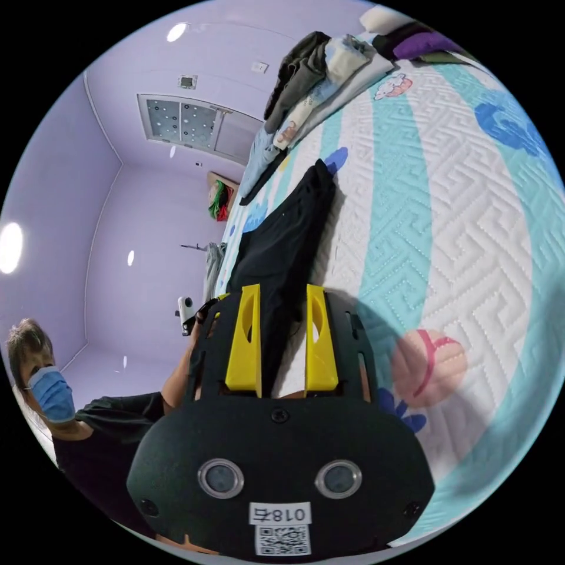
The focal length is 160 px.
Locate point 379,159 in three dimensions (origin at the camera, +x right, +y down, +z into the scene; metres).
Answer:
(0.104, -0.140, 0.130)

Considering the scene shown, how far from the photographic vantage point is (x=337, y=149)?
19.7 centimetres

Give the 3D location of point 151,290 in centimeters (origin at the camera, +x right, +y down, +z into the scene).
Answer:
(-207.4, 4.1, 210.6)

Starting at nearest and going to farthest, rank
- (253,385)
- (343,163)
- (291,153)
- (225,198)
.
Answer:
(253,385) → (343,163) → (291,153) → (225,198)

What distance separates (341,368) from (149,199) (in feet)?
10.314

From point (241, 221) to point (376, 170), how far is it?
2.043 ft

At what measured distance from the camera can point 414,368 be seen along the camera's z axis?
0.259 ft

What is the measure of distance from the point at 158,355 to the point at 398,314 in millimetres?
3275

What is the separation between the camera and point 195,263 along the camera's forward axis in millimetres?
2349

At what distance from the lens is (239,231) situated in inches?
25.99

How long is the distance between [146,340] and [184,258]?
1539 mm

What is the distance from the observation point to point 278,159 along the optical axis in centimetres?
40.1

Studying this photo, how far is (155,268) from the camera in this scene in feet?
6.869

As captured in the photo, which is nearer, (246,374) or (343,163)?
(246,374)

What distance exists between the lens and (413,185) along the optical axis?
0.098m

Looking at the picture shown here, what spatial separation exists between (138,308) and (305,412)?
120.91 inches

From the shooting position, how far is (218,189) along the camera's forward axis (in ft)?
6.615

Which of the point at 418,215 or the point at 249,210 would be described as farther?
the point at 249,210

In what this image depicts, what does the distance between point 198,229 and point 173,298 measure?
3.755ft

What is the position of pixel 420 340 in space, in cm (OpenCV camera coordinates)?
(8.7, 3.4, 8.1)

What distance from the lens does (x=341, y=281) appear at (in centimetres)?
15.8

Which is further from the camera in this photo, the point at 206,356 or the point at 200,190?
the point at 200,190

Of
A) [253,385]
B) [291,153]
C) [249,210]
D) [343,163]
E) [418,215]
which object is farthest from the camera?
[249,210]
